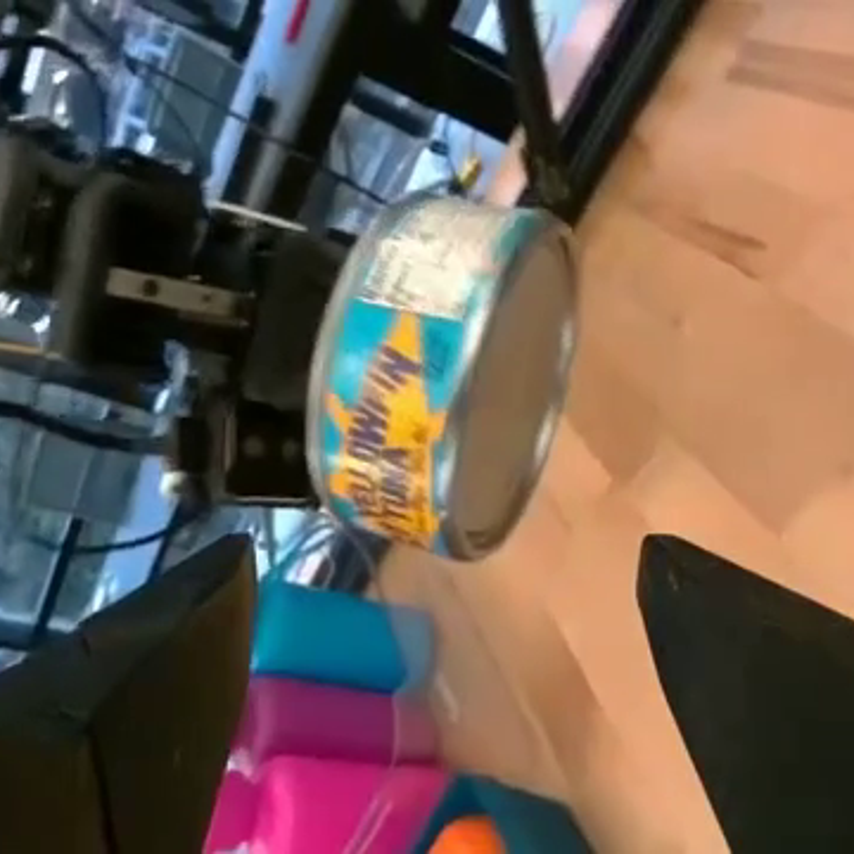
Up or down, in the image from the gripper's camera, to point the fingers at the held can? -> Nudge it up.
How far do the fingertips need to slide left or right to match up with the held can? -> 0.4 centimetres right to line up with the held can.
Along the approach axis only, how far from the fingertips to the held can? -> 4.4 centimetres.
